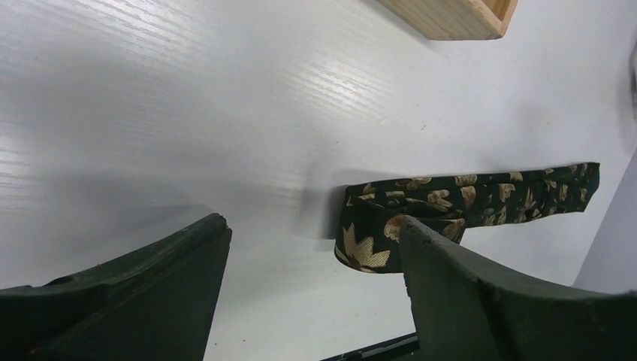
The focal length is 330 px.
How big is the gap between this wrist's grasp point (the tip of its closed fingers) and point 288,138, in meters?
0.050

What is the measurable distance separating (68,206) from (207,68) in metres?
0.079

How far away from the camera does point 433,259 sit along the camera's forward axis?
9.9 cm

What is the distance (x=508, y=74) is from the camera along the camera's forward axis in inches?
11.09

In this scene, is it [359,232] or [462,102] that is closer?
[359,232]

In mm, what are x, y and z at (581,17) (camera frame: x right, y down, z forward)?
(262, -169, 327)

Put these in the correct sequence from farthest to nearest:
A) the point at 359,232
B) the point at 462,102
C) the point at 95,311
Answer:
1. the point at 462,102
2. the point at 359,232
3. the point at 95,311

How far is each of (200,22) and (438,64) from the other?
16.0 centimetres

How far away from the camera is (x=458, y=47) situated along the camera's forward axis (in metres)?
0.232

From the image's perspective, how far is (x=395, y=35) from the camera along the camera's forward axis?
0.641ft

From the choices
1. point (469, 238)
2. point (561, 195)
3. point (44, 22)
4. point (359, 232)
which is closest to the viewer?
point (44, 22)

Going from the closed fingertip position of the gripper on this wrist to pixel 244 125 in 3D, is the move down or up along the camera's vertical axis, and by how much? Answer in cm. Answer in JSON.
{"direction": "up", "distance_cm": 4.5}

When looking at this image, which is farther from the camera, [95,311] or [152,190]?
[152,190]

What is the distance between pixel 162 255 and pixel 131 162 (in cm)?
6.1

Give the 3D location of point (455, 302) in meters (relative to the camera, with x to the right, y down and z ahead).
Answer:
(0.034, 0.030, 0.083)

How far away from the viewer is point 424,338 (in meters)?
0.110

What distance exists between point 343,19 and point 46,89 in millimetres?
134

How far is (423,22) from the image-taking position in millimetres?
189

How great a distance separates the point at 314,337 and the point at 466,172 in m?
0.191

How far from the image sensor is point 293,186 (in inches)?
7.37

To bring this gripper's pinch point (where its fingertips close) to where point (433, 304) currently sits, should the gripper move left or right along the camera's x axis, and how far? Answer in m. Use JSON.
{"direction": "right", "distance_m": 0.039}

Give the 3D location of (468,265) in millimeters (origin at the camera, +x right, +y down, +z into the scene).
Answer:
(39, 22, 87)

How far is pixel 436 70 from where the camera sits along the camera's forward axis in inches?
8.92

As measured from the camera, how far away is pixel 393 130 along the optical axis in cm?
22.0

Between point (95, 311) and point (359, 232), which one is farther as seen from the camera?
point (359, 232)

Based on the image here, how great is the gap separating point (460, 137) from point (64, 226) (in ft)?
0.868

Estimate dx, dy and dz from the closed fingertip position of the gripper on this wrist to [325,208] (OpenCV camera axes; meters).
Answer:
(0.006, -0.001, 0.057)
